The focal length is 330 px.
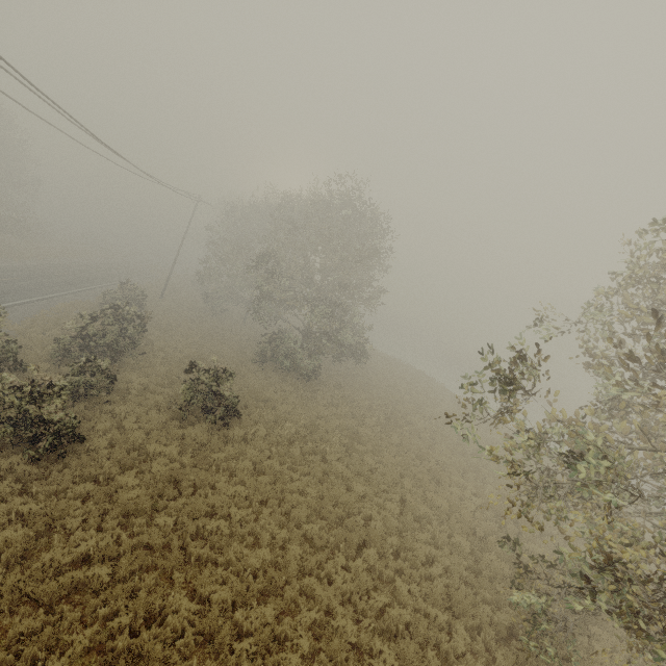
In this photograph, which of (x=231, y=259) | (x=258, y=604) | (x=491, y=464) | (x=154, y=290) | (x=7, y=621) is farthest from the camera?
(x=154, y=290)

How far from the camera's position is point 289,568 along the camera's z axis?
915 centimetres

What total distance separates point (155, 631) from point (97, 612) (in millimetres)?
1355

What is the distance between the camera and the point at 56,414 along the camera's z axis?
1007 cm

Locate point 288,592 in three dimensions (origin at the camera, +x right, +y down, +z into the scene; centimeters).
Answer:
(-113, 665, 853)

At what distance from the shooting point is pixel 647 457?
6.08 m

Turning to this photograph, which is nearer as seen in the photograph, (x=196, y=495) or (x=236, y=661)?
(x=236, y=661)

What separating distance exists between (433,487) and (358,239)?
54.7ft

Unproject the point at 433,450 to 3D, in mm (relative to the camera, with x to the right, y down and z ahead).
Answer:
(5965, 6954, 19781)

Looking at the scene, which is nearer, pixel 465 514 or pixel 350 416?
pixel 465 514

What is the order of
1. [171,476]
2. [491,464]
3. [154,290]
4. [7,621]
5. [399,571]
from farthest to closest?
[154,290] → [491,464] → [171,476] → [399,571] → [7,621]

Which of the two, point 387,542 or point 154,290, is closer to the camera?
point 387,542

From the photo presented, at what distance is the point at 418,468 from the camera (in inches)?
669

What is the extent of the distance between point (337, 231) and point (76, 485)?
2018cm

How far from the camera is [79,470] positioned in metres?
10.5

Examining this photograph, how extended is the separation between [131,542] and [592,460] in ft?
33.6

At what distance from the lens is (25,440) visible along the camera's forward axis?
10289mm

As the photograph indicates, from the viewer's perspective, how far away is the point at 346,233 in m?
24.3
